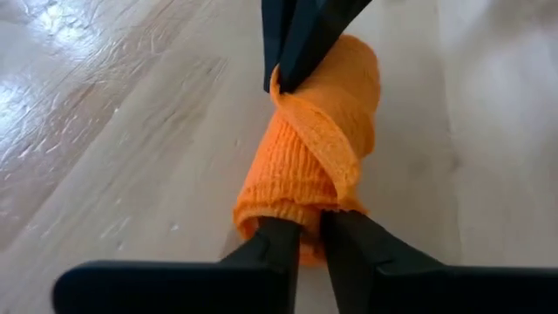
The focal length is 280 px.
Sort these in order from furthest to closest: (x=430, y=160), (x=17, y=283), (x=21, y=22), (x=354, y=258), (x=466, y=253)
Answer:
1. (x=21, y=22)
2. (x=430, y=160)
3. (x=466, y=253)
4. (x=17, y=283)
5. (x=354, y=258)

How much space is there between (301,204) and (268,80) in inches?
2.53

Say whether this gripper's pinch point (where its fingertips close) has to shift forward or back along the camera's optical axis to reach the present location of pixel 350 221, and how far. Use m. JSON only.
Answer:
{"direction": "back", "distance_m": 0.029}

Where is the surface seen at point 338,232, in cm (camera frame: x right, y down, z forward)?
(1.6, 2.1, 8.0)

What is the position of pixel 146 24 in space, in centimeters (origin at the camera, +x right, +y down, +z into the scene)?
(-8.8, -8.8, 18.3)

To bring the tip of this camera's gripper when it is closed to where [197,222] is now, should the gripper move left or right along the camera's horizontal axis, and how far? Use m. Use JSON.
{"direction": "left", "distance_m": 0.045}

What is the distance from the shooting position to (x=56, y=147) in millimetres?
130

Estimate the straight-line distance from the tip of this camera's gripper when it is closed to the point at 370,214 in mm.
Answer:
37

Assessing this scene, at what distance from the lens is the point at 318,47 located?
0.117m

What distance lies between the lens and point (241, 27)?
0.193 m

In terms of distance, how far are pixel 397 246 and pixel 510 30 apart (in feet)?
0.871

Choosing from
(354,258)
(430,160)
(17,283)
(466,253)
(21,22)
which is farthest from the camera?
(21,22)

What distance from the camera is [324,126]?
0.322 ft

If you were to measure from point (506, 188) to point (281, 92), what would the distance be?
12.7cm

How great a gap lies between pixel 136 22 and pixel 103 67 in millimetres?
45

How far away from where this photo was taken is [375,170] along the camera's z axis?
0.142 metres

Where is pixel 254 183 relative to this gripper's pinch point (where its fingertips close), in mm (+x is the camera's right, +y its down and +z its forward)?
(-19, -11, -16)

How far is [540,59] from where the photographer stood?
0.213 metres

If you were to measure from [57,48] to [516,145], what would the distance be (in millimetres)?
274

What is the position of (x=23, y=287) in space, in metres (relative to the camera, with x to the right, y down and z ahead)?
(-0.092, 0.046, 0.100)

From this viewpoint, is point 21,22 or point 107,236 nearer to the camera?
point 107,236

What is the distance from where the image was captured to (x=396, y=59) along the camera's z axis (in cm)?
19.3

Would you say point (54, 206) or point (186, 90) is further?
point (186, 90)

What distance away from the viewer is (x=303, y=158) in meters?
0.093

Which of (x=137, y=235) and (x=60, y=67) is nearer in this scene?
(x=137, y=235)

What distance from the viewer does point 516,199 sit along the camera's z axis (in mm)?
142

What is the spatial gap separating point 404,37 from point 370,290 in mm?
203
